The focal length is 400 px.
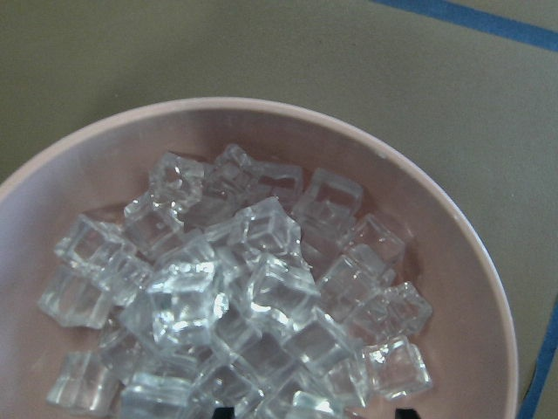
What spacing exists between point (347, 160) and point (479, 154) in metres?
0.12

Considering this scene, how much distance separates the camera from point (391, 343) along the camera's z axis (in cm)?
18.1

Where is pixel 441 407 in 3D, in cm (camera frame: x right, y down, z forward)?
(6.9, 8.5, 17.2)

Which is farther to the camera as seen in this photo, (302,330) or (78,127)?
(78,127)

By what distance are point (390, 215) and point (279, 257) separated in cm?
4.9

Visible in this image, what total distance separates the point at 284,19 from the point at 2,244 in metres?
0.17

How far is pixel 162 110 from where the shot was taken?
122mm

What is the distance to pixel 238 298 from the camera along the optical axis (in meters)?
0.16

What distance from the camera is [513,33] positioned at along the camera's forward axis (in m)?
0.22

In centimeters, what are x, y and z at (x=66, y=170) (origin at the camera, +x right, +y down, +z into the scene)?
(-7.2, -1.3, 13.6)

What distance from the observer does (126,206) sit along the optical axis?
0.18m

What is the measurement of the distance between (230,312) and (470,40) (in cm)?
19.0

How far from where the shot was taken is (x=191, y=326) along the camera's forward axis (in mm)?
142

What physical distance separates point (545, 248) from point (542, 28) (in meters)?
0.12

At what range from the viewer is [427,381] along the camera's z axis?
17.7 centimetres

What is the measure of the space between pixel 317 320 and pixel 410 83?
0.14 metres

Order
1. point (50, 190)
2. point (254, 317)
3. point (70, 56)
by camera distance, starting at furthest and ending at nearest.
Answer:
point (70, 56) > point (254, 317) > point (50, 190)

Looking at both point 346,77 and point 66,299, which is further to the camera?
point 346,77

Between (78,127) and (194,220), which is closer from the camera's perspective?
(194,220)

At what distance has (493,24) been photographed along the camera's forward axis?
0.717 feet

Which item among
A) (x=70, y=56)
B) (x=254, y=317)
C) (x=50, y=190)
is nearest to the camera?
(x=50, y=190)

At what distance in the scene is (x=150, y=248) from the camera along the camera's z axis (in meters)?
0.18

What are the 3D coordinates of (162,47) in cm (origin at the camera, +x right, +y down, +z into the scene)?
(-6.3, -8.5, 21.5)
